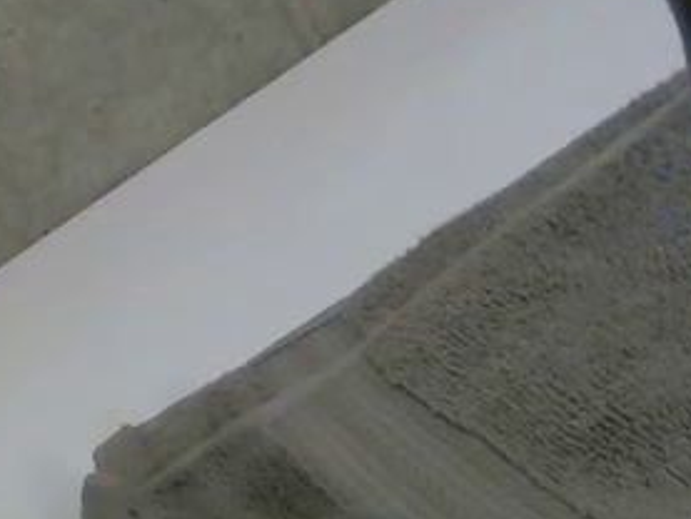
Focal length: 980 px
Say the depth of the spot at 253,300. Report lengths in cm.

41.3 cm.

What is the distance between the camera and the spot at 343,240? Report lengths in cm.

42.4 cm.

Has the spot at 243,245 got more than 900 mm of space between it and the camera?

No.

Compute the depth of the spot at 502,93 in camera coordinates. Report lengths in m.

0.482 m.

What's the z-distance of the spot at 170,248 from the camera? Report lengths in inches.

19.8 in.

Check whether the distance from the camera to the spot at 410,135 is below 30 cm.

No.

